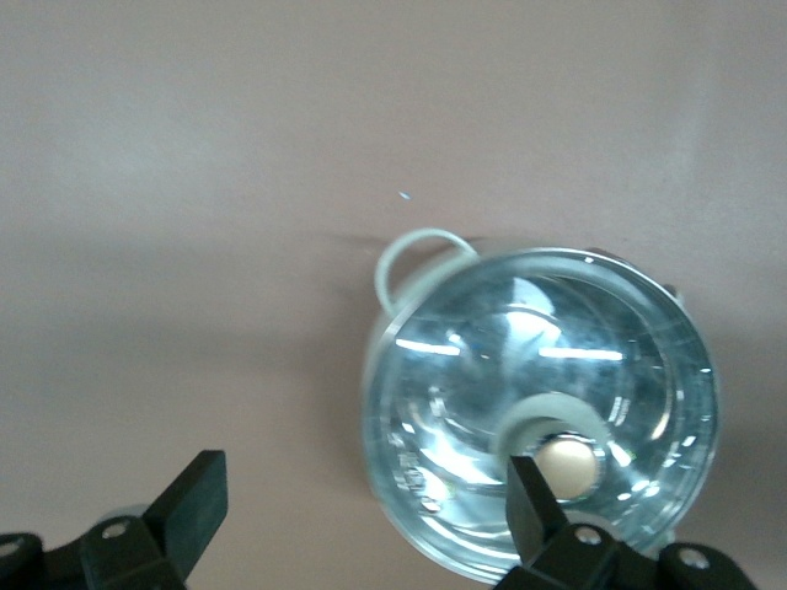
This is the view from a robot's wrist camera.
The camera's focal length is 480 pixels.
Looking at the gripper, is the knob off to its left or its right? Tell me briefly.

Looks like right.

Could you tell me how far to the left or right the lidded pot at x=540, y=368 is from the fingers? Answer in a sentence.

It comes to 5.4 inches to the right.

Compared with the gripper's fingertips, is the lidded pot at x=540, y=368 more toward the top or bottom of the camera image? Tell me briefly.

The lidded pot at x=540, y=368 is nearer the top of the camera image than the gripper's fingertips.

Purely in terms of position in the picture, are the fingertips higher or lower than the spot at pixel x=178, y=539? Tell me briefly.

The fingertips are higher in the picture.

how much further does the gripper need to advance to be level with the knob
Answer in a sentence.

That'd be 3.8 inches.

